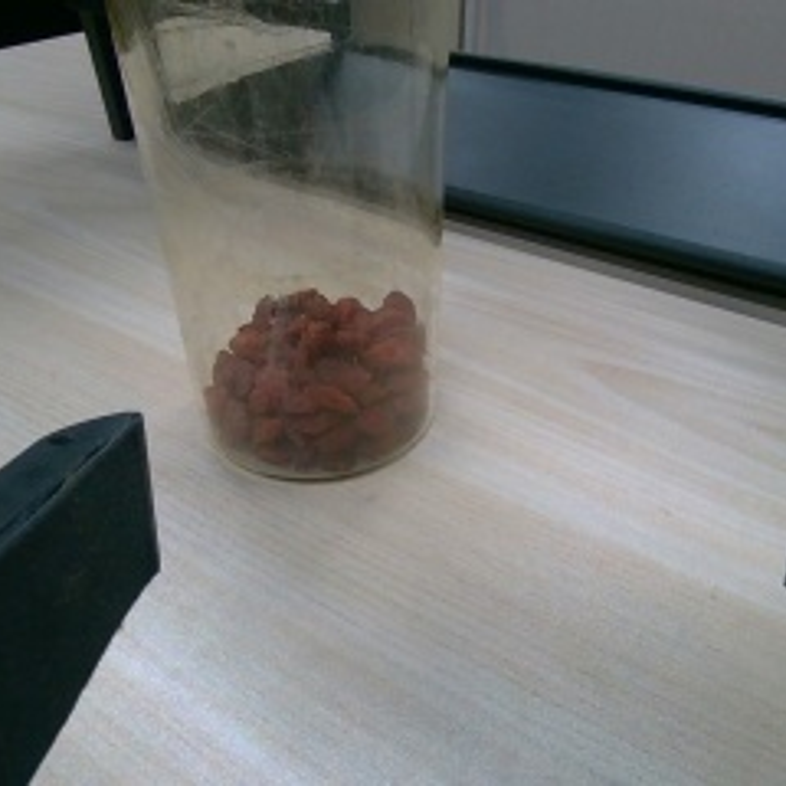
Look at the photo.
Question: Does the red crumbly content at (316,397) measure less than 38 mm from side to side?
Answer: nope

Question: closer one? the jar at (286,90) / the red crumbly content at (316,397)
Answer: the jar

